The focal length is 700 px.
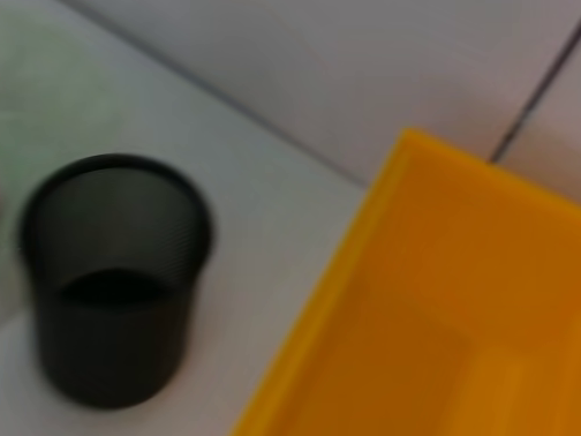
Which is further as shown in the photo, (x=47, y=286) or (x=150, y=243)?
(x=150, y=243)

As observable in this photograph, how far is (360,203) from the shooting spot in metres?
0.477

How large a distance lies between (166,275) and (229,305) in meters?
0.053

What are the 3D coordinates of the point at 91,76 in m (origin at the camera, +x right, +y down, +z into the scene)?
(-0.135, -0.096, 0.471)

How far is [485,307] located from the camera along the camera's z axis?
40.9 cm

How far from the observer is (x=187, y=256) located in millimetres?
329

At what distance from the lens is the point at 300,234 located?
44.8 centimetres

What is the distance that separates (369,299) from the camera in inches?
16.74

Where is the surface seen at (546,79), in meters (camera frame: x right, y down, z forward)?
(0.133, -0.072, 0.368)

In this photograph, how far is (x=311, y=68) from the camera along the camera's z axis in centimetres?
44.0

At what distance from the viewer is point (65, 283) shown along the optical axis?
38.1cm

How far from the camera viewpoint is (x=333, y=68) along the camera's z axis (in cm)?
43.1

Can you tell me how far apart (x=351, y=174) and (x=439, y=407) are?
0.550 feet

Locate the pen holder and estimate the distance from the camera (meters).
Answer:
[113, 279], 0.391 meters

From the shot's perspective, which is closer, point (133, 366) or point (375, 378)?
point (133, 366)

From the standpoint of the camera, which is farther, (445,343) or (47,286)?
(445,343)

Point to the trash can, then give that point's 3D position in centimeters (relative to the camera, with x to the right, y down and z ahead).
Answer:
[470, 361], at (10.5, 8.4, 41.4)

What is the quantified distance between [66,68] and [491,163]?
281mm

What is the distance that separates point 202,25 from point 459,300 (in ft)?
0.800
